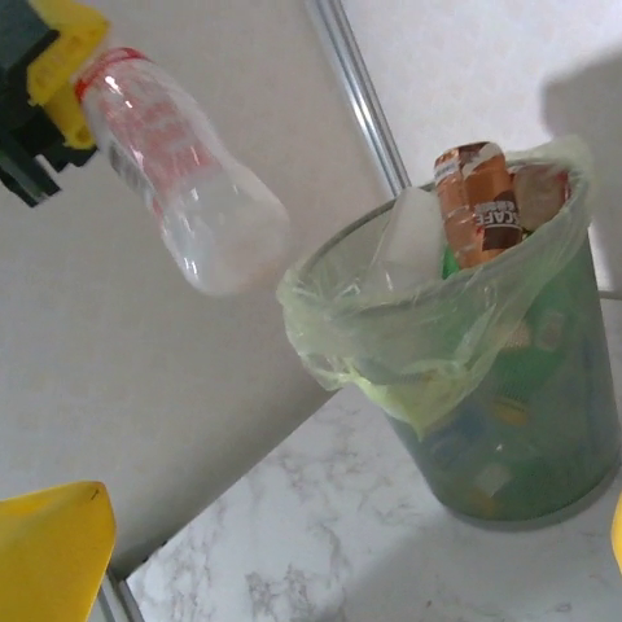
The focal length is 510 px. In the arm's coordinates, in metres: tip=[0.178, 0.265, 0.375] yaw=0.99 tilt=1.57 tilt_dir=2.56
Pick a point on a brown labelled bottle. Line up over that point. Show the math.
Brown labelled bottle: at (478, 193)
Going straight down, the gripper lands: below the picture
Gap right in the picture ≈ 0.076 m
Gap up in the picture ≈ 0.327 m
Picture right, in the arm's axes = (cos(yaw), sin(yaw)) = (cos(0.99), sin(0.99)) = (0.549, 0.836)
Picture up, in the arm's axes = (-sin(yaw), cos(yaw)) = (-0.836, 0.549)
Move = gap right × picture right + gap up × picture up = 0.076 × (0.549, 0.836) + 0.327 × (-0.836, 0.549) = (-0.232, 0.243) m
New position = tip + move = (0.178, 0.265) + (-0.232, 0.243) = (-0.054, 0.508) m
Length of the move = √((-0.232)² + 0.243²) = 0.336 m
Lined up before the move (within 0.02 m)? 0.336 ≥ 0.02, so no
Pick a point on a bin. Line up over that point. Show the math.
Bin: at (553, 388)
Going straight down, the gripper lands: below the picture
Gap right in the picture ≈ 0.077 m
Gap up in the picture ≈ 0.272 m
Picture right, in the arm's axes = (cos(yaw), sin(yaw)) = (cos(0.99), sin(0.99)) = (0.549, 0.836)
Picture up, in the arm's axes = (-sin(yaw), cos(yaw)) = (-0.836, 0.549)
Move = gap right × picture right + gap up × picture up = 0.077 × (0.549, 0.836) + 0.272 × (-0.836, 0.549) = (-0.185, 0.214) m
New position = tip + move = (0.178, 0.265) + (-0.185, 0.214) = (-0.007, 0.479) m
Length of the move = √((-0.185)² + 0.214²) = 0.283 m
Lined up before the move (within 0.02 m)? 0.283 ≥ 0.02, so no
